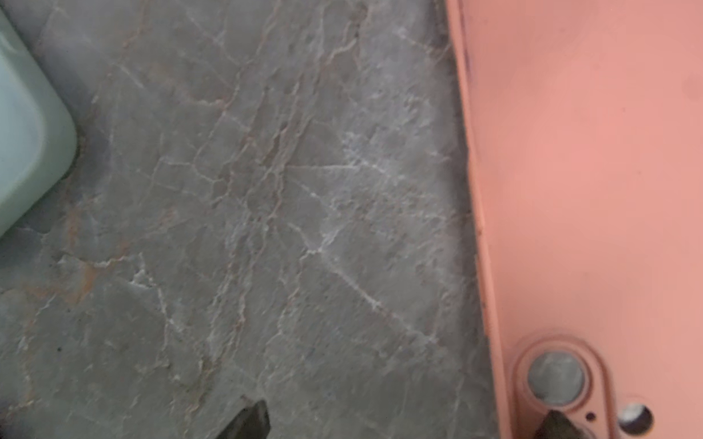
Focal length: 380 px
Based on this photo, what's the distance between the pink case near (653, 137) and pixel (686, 130)?

0.7 centimetres

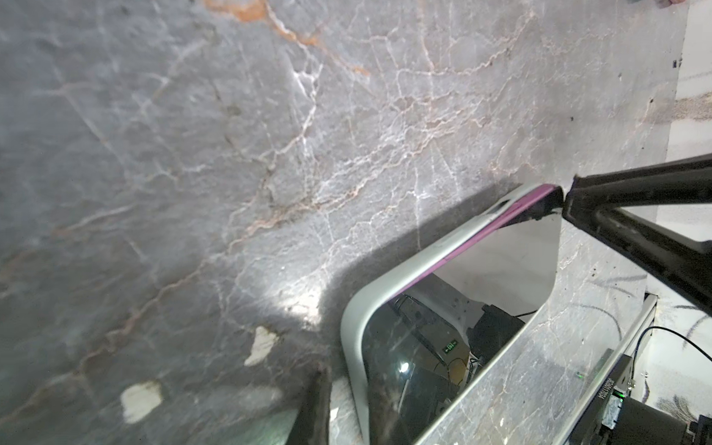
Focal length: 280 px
Based on this photo, what's the distance between pixel (528, 111) and the phone case near (438, 256)?
A. 16.4 centimetres
B. 4.9 centimetres
C. 10.9 centimetres
D. 7.3 centimetres

C.

